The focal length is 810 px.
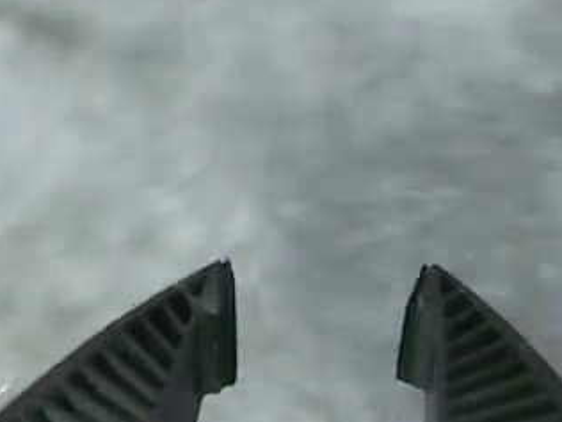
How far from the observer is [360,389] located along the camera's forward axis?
14.7cm

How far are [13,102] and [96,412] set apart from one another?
69 mm

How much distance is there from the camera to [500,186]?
139mm

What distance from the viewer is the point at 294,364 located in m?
0.15

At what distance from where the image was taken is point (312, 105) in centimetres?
14.0

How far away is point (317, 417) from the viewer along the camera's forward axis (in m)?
0.15

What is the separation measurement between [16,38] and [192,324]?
0.210ft

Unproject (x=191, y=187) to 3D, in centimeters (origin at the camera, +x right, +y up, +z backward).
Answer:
(-1.6, 0.4, -14.5)

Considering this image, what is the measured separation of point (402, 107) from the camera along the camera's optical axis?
0.14 metres

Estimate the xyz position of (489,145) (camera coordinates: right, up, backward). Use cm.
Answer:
(3.6, 1.1, -13.8)

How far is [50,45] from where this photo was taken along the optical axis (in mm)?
143

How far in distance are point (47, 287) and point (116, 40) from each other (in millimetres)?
47

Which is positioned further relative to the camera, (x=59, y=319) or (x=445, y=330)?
(x=59, y=319)

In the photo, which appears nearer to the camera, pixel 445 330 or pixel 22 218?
pixel 445 330

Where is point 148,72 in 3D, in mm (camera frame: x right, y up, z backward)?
(-24, 25, -142)

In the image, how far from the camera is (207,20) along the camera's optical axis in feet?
0.46

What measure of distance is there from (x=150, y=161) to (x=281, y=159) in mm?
24

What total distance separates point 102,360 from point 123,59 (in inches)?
2.28

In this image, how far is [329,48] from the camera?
0.14 m

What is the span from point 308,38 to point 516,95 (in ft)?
0.12

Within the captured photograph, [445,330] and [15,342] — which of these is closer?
[445,330]
